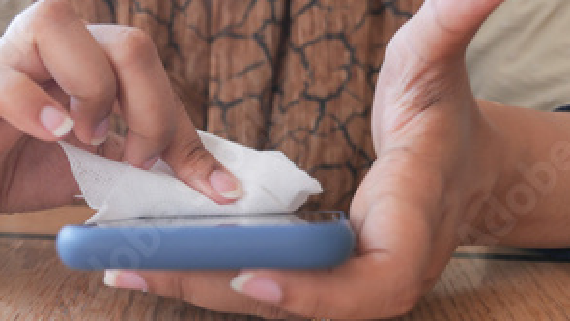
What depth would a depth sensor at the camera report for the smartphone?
22.5 cm.
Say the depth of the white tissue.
28.8 cm.
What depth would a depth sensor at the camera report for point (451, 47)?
28.1 cm.
